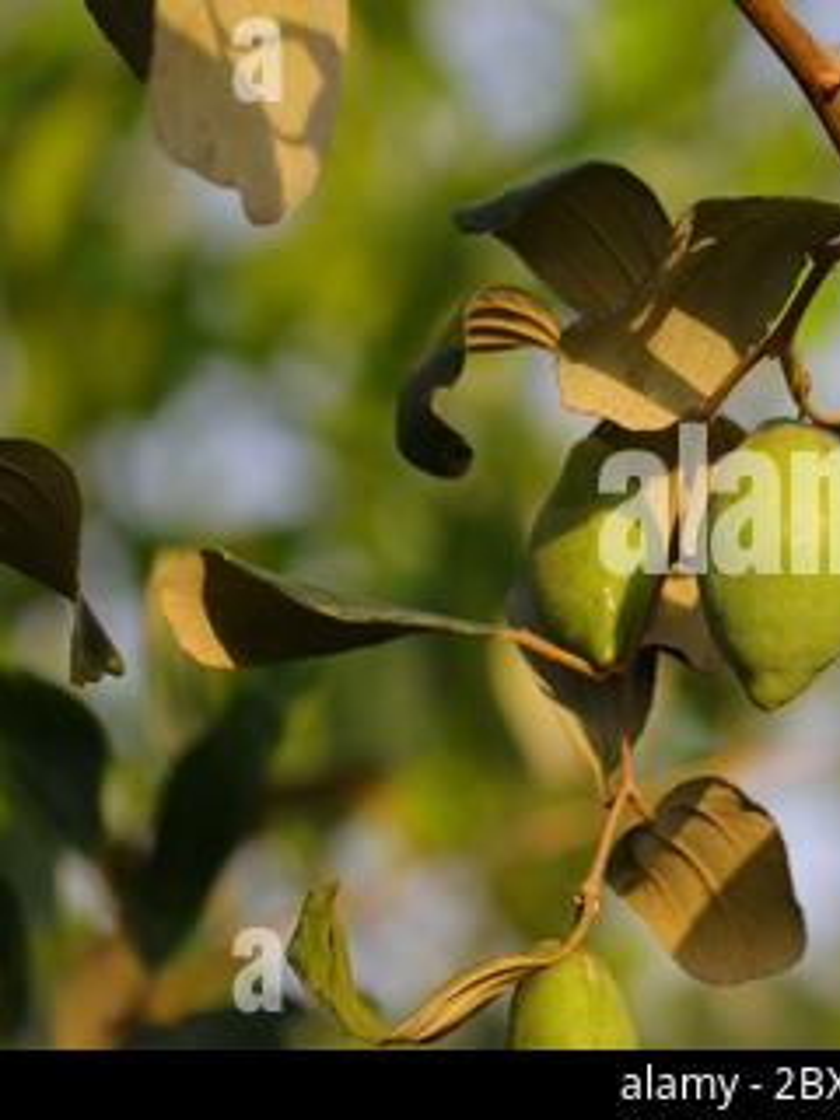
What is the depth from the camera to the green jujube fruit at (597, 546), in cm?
58.1
